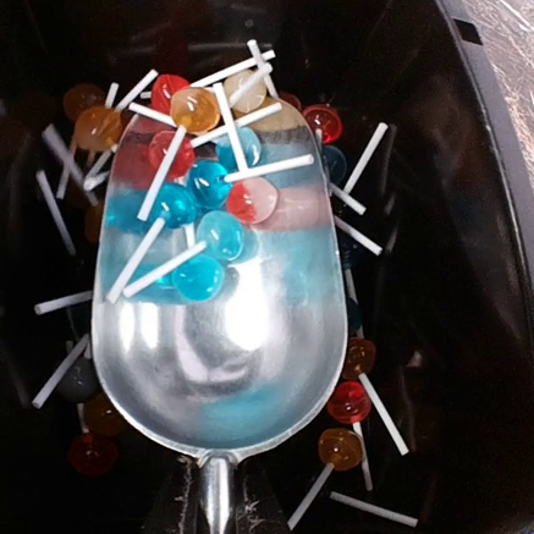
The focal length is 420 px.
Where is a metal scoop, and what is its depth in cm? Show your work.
Pixel: (220, 376)
Endpoints: (93, 342), (345, 319)
Size in the image = sqrt((345 - 93)**2 + (342 - 319)**2) = 253 px
Actual size ~ 5.8 cm
Distance from the camera = focal length * actual size / size in the image = 420 * 5.8 / 253 = 9.6 cm
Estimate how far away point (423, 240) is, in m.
0.097
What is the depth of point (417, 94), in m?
0.091
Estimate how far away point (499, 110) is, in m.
0.070
